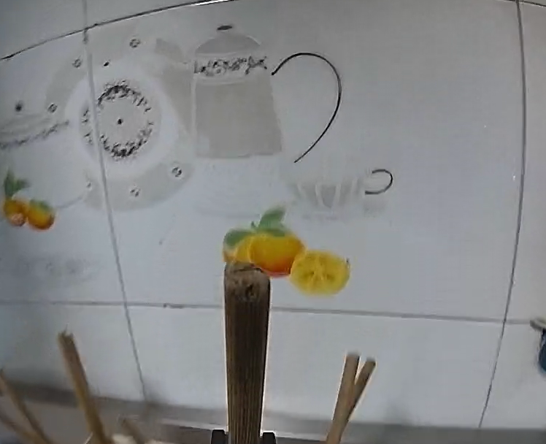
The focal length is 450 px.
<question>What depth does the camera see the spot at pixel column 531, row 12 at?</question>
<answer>26.5 centimetres</answer>
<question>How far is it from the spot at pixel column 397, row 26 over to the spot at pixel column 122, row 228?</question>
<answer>27.3 centimetres</answer>
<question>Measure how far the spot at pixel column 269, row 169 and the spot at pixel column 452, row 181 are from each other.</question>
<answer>13.4 centimetres</answer>
